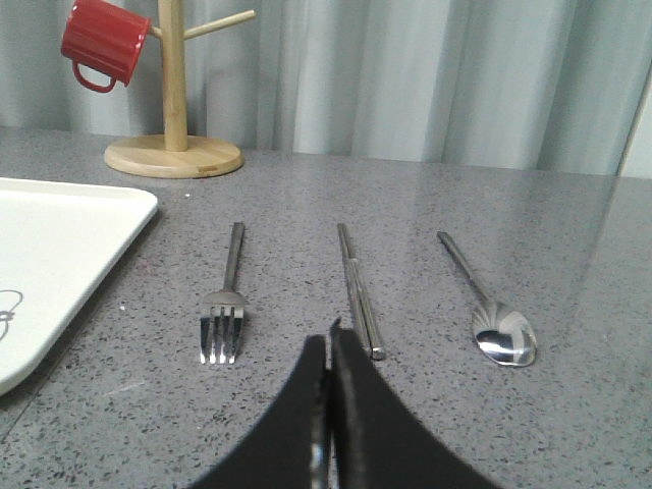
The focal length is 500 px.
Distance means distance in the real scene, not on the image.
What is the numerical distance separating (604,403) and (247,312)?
0.199 meters

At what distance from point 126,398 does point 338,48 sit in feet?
1.648

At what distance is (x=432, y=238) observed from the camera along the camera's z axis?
43.6 centimetres

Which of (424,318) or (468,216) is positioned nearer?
(424,318)

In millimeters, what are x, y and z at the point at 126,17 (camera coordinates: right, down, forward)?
(-191, -210, 494)

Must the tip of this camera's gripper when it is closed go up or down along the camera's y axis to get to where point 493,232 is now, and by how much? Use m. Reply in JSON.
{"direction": "up", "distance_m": 0.032}

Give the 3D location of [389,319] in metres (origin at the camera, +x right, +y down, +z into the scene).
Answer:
(0.042, 0.054, 0.312)

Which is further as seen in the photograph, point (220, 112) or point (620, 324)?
point (220, 112)

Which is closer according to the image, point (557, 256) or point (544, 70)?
point (557, 256)

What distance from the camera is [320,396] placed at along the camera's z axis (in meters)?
0.085

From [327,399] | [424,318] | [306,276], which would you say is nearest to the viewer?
[327,399]

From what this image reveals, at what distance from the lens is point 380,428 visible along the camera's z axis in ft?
0.245

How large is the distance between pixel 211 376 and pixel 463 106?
0.533 metres

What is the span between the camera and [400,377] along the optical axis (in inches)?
10.33

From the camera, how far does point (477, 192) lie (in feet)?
1.878

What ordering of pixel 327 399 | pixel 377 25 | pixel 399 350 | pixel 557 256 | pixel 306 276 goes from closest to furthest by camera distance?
pixel 327 399, pixel 399 350, pixel 306 276, pixel 557 256, pixel 377 25

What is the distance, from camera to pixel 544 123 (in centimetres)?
67.1

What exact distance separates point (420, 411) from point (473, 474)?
18.8cm

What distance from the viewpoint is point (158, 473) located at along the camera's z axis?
7.77 inches

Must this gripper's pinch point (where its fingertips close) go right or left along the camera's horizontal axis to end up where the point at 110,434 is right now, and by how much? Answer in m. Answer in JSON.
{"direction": "left", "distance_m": 0.092}

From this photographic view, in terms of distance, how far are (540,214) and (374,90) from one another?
0.265 m

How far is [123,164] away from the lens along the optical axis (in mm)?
524

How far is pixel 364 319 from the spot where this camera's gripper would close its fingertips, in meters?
0.191

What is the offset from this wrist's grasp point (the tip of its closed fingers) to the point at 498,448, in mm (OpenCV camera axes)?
(75, 64, 107)

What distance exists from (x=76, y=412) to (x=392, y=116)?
0.535 meters

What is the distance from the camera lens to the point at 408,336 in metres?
0.296

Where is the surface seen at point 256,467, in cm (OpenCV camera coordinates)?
(-0.9, 3.1, 6.6)
